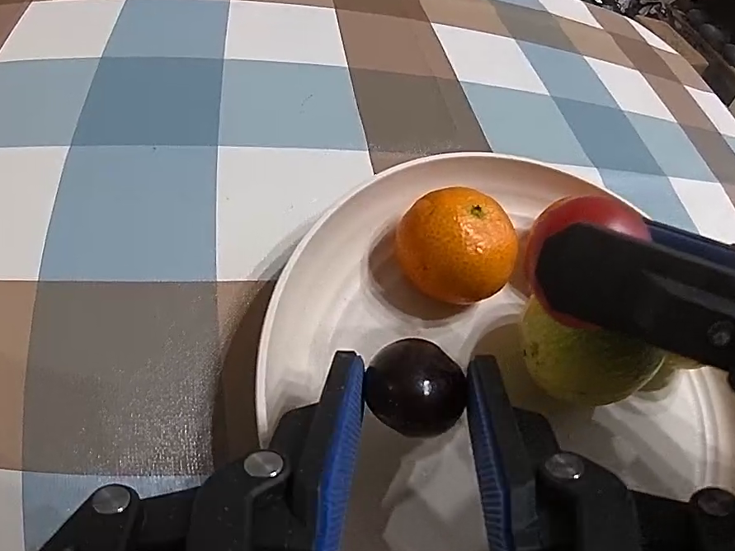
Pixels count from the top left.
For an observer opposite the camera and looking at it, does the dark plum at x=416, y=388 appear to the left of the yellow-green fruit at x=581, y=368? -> no
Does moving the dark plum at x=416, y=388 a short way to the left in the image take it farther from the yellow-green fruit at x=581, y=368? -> yes
